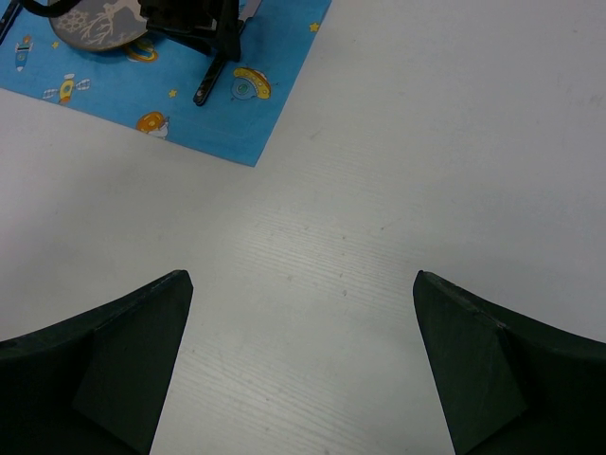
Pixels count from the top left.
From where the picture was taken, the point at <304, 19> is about 41.9 cm away.
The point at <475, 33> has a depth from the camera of 37.0 cm.
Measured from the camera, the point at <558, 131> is 32.8 cm away.
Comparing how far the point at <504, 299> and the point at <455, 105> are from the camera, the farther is the point at <455, 105>.
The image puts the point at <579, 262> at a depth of 29.8 cm.
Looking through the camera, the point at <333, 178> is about 36.3 cm away.
